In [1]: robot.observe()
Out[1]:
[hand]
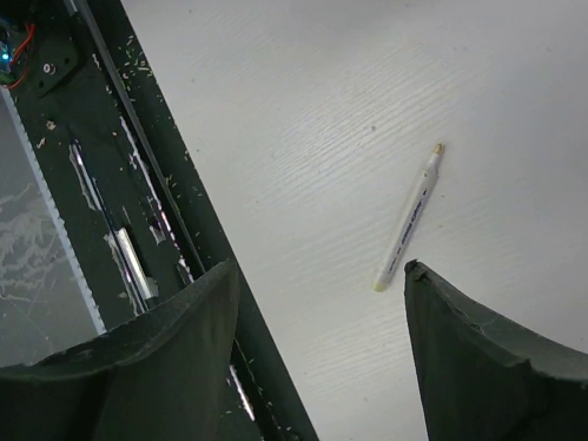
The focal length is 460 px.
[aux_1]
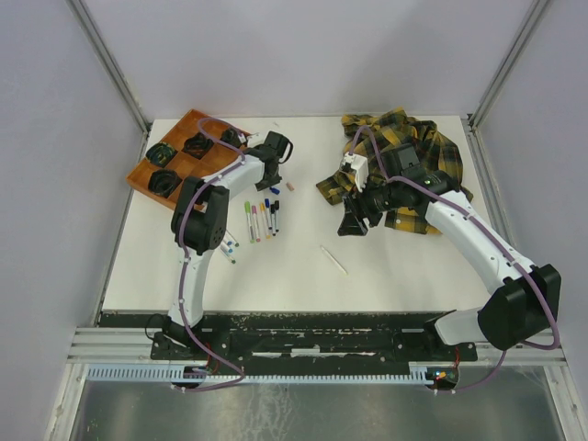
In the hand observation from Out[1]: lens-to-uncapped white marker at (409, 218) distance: 31.3 cm
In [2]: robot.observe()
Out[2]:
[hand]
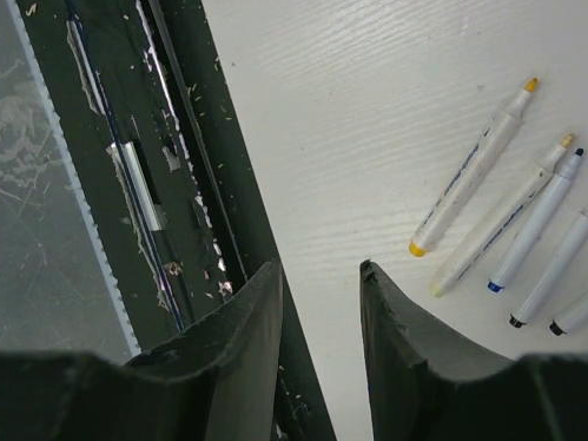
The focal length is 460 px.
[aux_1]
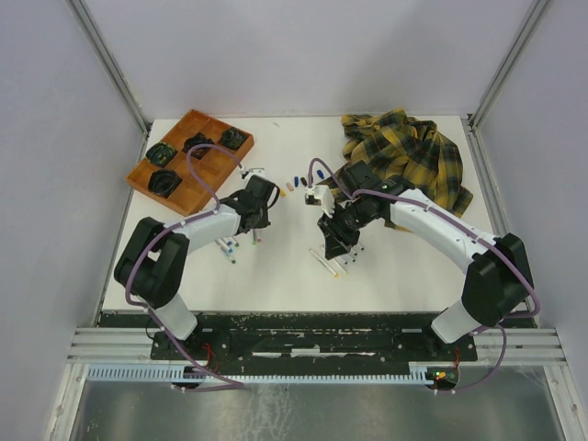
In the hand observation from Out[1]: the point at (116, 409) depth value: 6.5 cm
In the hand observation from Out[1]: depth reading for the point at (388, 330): 33.3 cm
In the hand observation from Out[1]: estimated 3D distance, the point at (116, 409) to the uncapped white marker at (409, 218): 27.0 cm
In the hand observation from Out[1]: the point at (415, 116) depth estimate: 31.6 cm
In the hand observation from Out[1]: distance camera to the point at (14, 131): 49.1 cm
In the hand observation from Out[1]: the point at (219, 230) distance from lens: 40.7 cm
